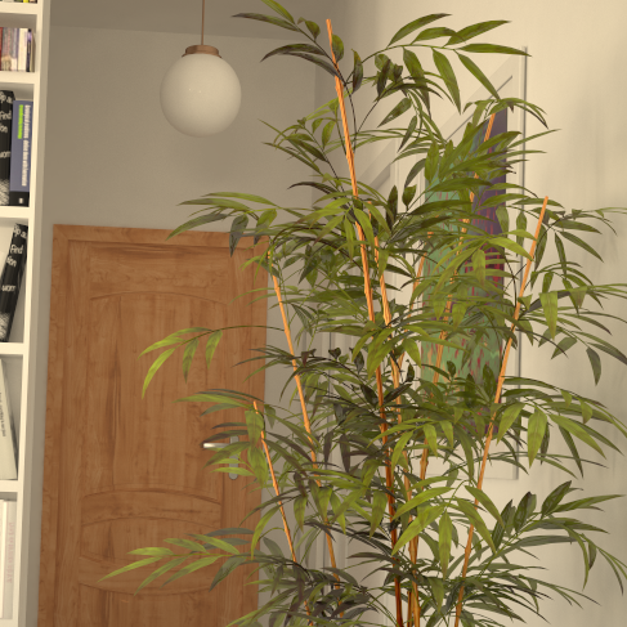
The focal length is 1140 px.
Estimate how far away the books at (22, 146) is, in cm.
309.4
